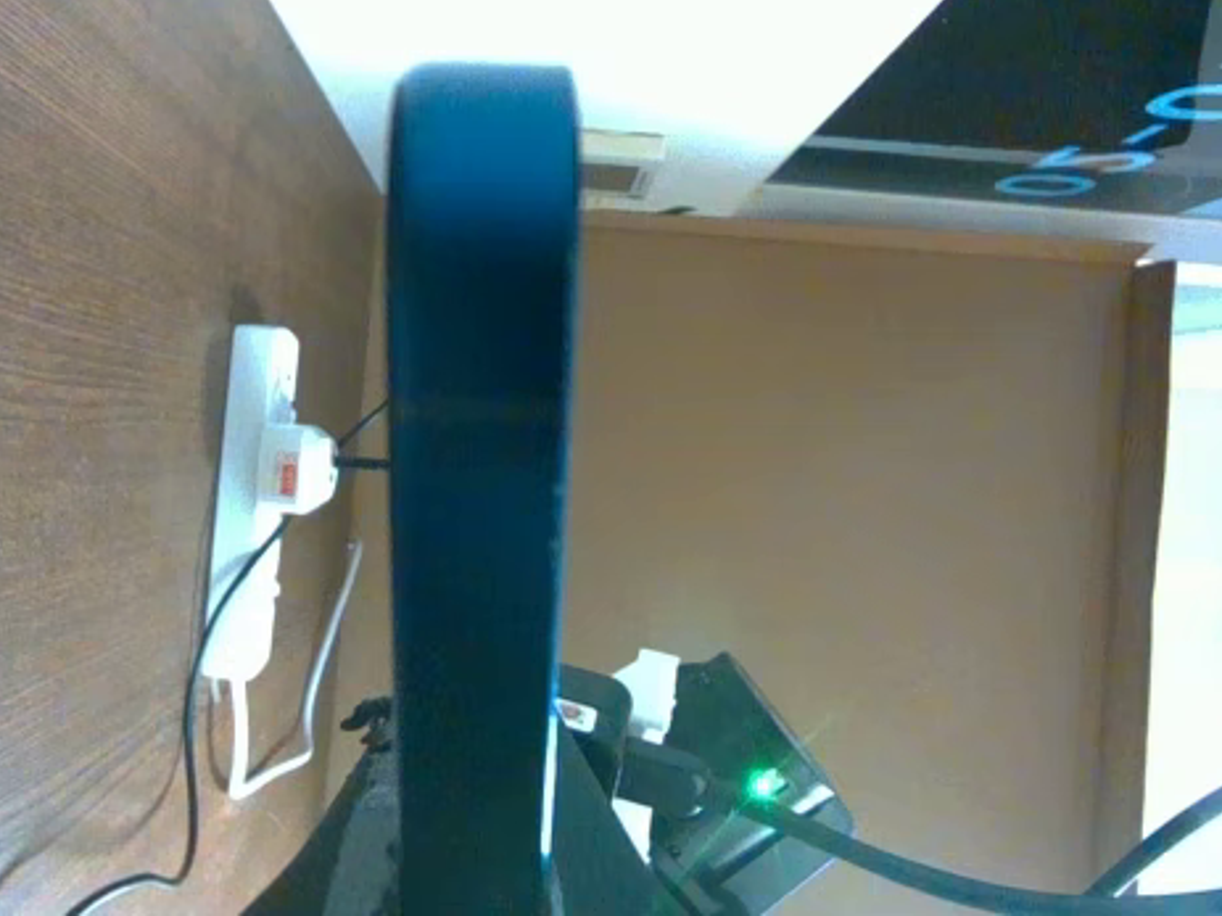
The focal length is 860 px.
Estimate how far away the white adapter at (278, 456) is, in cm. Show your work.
Physical span ~ 20.7 cm
Edges: (256, 675), (292, 333)
Span in pixels = sqrt((292 - 256)**2 + (675 - 333)**2) = 344 px
Distance from the camera = focal length * physical span / span in pixels = 860 * 20.7 / 344 = 51.8 cm
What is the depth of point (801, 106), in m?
0.596
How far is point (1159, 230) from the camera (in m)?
0.916
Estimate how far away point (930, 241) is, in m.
0.895
